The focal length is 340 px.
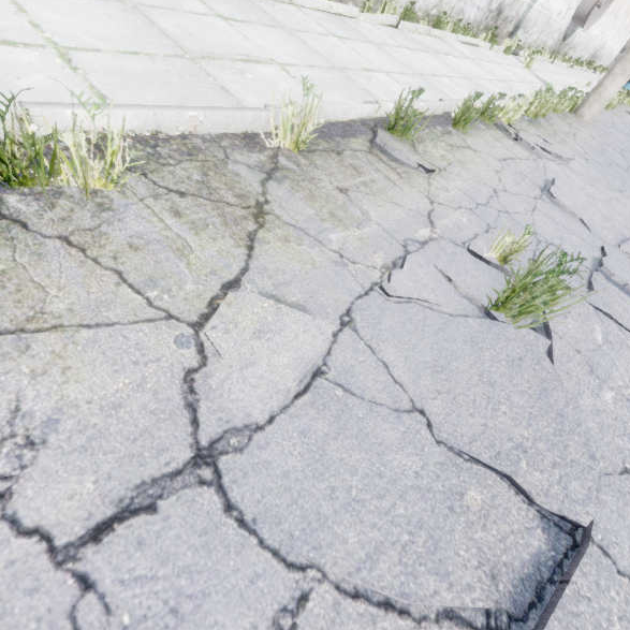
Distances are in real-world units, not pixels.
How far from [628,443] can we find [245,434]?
2.14 m

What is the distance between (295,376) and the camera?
1424 millimetres

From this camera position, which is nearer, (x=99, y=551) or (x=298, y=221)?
(x=99, y=551)

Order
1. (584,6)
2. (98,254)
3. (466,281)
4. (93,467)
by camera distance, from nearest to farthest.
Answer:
(93,467), (98,254), (466,281), (584,6)

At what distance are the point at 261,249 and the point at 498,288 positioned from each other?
1.65 m

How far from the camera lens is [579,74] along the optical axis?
1685 cm

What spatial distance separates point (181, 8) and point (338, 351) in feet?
13.8

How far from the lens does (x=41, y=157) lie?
4.99 ft

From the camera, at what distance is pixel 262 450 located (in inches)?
49.7

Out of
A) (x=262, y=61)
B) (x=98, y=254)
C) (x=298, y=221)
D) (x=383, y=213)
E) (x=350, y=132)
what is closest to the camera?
(x=98, y=254)

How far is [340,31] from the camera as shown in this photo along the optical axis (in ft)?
17.4

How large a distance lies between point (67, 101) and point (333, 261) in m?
1.85

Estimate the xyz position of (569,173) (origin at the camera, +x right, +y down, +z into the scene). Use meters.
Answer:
(3.77, -2.10, 4.89)

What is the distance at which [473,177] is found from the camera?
11.5 ft

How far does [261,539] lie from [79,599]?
469mm

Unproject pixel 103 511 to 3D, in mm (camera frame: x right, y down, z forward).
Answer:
(-605, 562, 1027)

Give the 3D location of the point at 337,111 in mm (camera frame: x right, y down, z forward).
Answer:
(212, -1868, 3076)

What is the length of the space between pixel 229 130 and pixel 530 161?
4.27m

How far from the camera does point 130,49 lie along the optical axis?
268 cm

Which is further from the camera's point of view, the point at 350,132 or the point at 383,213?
the point at 350,132

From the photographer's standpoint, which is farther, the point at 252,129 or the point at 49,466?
the point at 252,129

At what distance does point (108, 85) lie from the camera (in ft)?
7.53

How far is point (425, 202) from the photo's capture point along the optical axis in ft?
9.25
